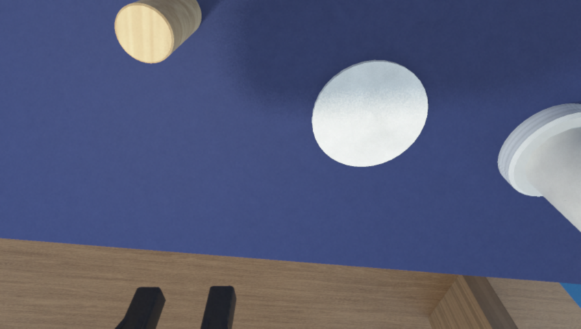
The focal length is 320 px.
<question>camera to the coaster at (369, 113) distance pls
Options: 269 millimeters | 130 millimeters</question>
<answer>269 millimeters</answer>
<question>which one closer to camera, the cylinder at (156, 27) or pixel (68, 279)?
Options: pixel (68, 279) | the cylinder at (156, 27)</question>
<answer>the cylinder at (156, 27)</answer>
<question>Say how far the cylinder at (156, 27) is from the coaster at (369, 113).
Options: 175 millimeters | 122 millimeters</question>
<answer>175 millimeters</answer>
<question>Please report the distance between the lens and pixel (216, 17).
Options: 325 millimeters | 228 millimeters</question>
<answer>228 millimeters</answer>
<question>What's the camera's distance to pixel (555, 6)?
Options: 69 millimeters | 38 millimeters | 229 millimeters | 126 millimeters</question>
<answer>229 millimeters</answer>
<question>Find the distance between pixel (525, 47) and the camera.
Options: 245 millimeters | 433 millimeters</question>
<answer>245 millimeters</answer>
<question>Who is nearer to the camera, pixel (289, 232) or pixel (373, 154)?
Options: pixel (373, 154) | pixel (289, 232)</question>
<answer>pixel (373, 154)</answer>
